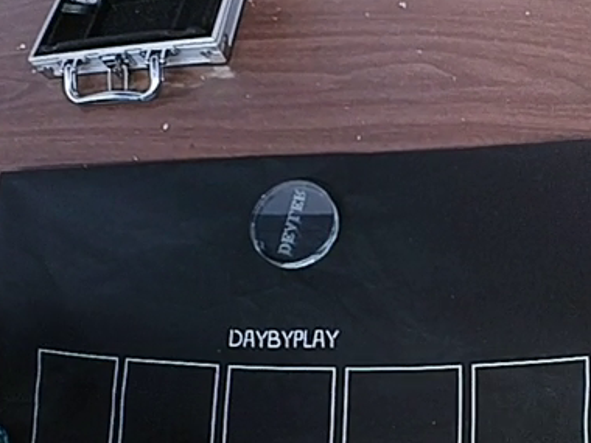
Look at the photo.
The distance between the camera and the spot at (384,233) comes out to 13 inches.
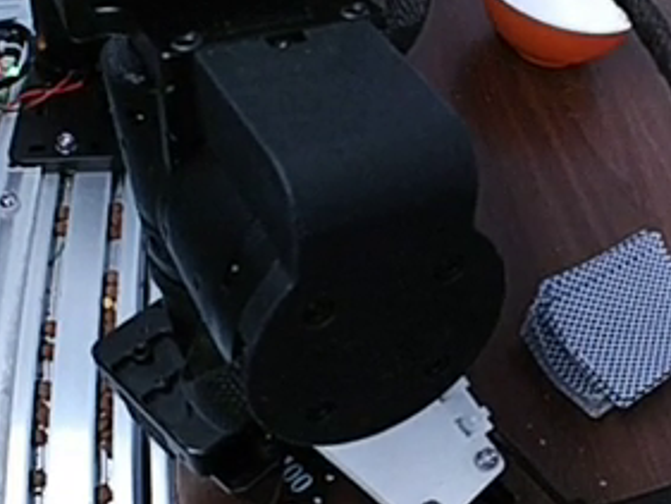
The distance between the camera and the spot at (505,314) comes out to 16 inches.
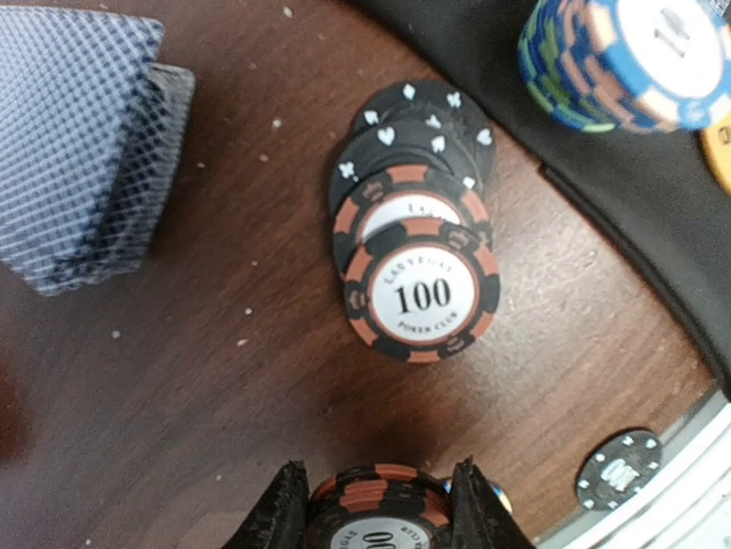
The distance between the camera and the spot at (537,157) comes out to 4 inches.
